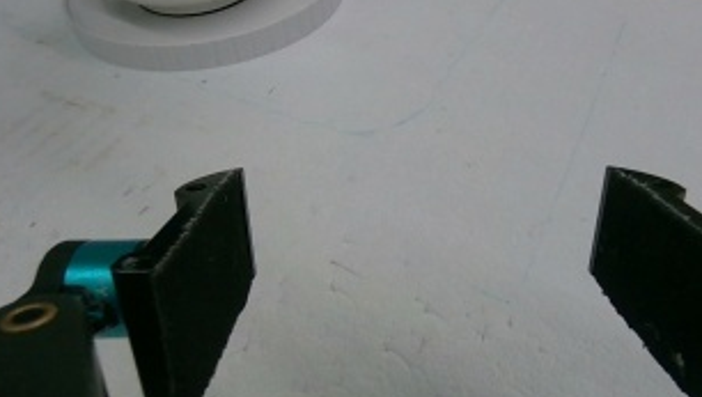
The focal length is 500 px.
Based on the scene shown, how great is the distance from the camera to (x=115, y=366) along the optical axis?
0.533ft

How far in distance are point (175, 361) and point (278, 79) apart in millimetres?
205

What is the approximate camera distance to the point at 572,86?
0.241m

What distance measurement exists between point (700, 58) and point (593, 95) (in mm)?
69

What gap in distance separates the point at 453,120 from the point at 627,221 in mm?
143

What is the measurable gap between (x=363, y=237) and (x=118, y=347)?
0.092m

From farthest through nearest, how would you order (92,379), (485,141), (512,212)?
(485,141) → (512,212) → (92,379)

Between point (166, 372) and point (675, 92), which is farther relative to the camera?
point (675, 92)

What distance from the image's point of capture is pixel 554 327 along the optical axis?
157mm

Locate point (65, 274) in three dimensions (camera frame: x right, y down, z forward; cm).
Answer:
(-4.6, 1.2, 8.3)

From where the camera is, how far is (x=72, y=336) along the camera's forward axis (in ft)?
0.215

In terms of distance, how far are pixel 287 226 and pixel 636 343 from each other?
0.423ft

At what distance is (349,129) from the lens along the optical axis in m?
0.232

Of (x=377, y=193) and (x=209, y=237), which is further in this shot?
(x=377, y=193)

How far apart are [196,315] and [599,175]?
0.175 m

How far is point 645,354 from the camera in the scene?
14.8 cm

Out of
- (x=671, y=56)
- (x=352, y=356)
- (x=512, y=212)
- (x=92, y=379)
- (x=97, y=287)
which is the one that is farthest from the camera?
(x=671, y=56)

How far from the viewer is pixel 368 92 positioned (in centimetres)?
25.0

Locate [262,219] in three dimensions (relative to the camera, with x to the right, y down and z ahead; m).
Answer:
(-0.035, 0.008, 0.200)

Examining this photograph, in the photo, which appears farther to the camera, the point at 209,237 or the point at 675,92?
the point at 675,92

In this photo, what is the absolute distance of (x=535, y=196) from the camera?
0.643ft

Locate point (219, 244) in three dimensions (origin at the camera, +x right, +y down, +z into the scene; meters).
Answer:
(-0.025, 0.009, 0.098)

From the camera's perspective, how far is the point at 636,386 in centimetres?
14.2
